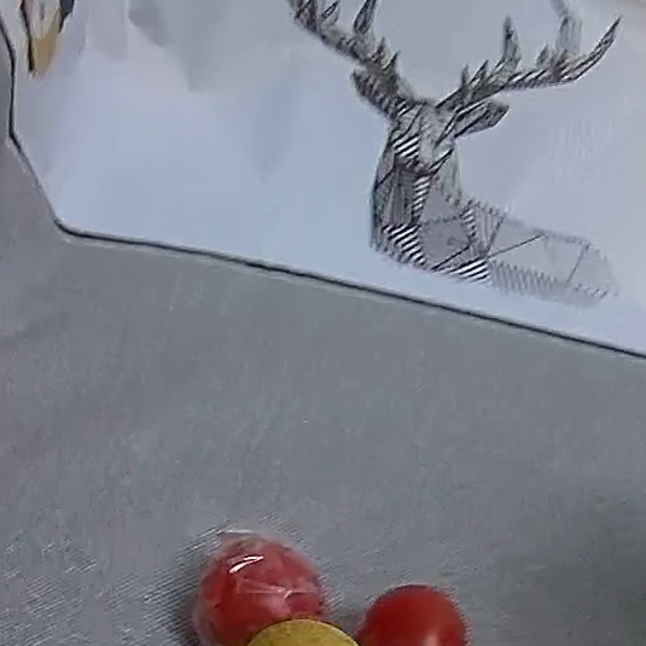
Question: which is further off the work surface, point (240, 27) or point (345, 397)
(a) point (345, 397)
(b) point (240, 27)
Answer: b

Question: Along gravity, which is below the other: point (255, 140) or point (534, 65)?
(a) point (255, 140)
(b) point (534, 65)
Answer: a

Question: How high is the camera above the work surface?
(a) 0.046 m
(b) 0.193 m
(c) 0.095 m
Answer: b

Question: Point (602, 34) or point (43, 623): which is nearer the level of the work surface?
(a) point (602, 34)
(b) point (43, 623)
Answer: b

